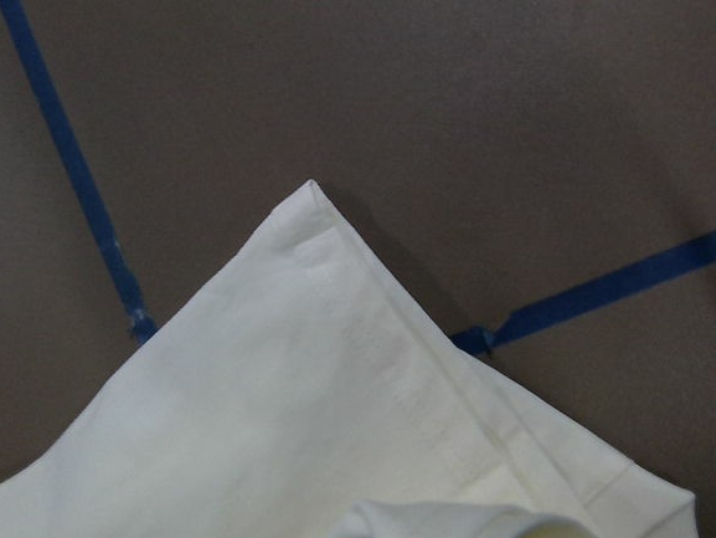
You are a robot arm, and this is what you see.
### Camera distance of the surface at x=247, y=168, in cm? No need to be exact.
Roughly 23 centimetres from the viewpoint.

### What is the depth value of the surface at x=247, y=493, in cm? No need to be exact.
The camera is 22 centimetres from the surface at x=247, y=493.

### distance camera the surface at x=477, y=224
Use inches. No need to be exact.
Maybe 8 inches.

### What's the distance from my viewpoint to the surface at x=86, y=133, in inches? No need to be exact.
9 inches, roughly.

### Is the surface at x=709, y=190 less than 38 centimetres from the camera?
yes

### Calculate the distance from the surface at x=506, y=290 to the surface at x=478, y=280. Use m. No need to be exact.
About 0.01 metres.

